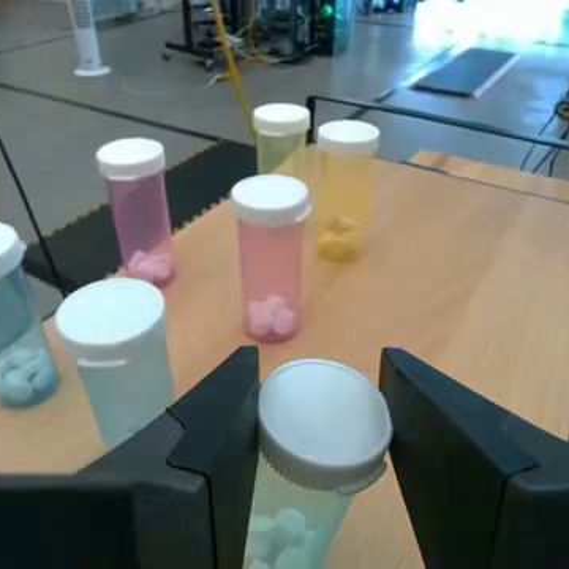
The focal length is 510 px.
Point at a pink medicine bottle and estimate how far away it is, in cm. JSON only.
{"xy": [131, 157], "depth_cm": 20.1}
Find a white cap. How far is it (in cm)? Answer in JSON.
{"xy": [324, 416], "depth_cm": 9.6}
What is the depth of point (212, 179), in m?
2.484
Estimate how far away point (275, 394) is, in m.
0.099
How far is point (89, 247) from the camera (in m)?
2.039
